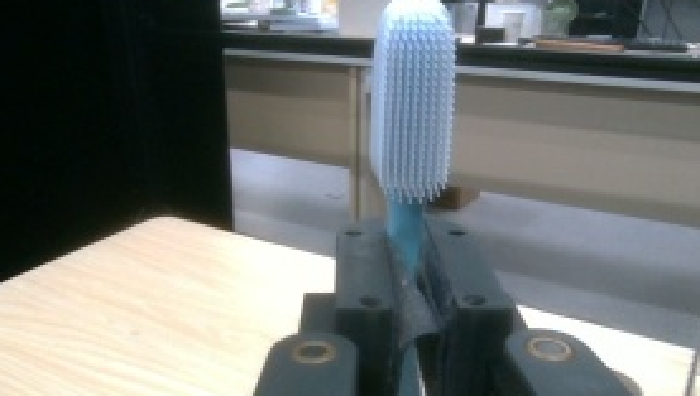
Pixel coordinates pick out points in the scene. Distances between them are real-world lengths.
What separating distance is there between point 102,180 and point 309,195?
3.598ft

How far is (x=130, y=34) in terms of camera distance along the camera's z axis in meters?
1.363

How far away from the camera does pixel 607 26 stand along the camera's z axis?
1.702 metres

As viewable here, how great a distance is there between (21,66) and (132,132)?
0.293 m

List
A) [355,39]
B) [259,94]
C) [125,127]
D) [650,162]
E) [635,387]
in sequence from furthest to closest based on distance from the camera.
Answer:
1. [259,94]
2. [125,127]
3. [650,162]
4. [355,39]
5. [635,387]

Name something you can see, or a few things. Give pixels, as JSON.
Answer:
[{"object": "blue toothbrush", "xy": [410, 102]}]

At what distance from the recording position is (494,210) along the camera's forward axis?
2259mm

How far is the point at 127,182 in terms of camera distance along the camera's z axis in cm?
152.9

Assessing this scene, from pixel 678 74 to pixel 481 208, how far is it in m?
1.373

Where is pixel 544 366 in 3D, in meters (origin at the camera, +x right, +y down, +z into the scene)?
(0.024, 0.021, 0.066)

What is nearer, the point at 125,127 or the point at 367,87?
the point at 125,127

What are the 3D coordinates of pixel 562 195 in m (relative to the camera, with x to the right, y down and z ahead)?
(0.548, -0.006, 1.416)

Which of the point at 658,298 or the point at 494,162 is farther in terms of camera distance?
the point at 658,298

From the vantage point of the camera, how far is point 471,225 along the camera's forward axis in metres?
2.122

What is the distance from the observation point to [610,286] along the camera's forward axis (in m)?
1.702

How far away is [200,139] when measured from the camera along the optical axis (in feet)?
4.861

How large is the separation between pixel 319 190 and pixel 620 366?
83.12 inches

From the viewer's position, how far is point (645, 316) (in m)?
1.547
